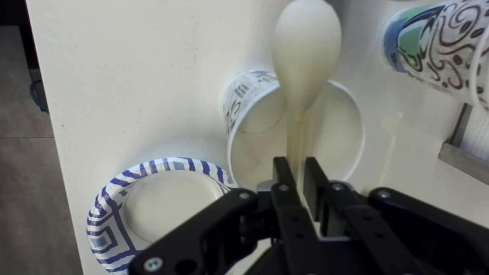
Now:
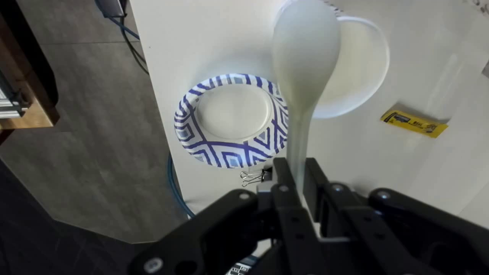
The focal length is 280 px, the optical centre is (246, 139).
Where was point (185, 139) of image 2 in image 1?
[102, 249]
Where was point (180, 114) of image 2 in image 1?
[96, 214]
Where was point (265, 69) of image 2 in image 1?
[212, 155]
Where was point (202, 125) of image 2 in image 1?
[130, 228]
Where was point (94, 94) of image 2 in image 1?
[14, 195]
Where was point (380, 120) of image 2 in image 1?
hidden
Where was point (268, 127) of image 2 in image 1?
hidden
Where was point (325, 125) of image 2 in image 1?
hidden
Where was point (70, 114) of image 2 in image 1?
out of view
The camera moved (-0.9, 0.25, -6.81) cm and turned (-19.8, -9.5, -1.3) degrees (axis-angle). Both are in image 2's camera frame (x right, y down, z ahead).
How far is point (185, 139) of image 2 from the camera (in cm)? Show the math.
Match in image 1: (102, 249)
Lens distortion: small
Without the rotation = (102, 249) rotated by (19.8, 9.5, 1.3) degrees = (163, 141)
Shift in x = 163 - 185 = -22 px
Pixels from centre = 163 - 246 = -83 px
Depth = (focal length · move right - pixels from centre · move ahead) / shift = (280 · (-0.9) - (-83) · (-6.81)) / (-22) = (-252 - 565.23) / (-22) = -817.23 / (-22) = 37.1 cm
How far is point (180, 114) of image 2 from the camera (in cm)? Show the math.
Match in image 1: (96, 214)
Lens distortion: small
Without the rotation = (96, 214) rotated by (19.8, 9.5, 1.3) degrees = (154, 111)
Shift in x = 154 - 180 = -26 px
Pixels from centre = 154 - 246 = -92 px
Depth = (focal length · move right - pixels from centre · move ahead) / shift = (280 · (-0.9) - (-92) · (-6.81)) / (-26) = (-252 - 626.52) / (-26) = -878.52 / (-26) = 33.8 cm
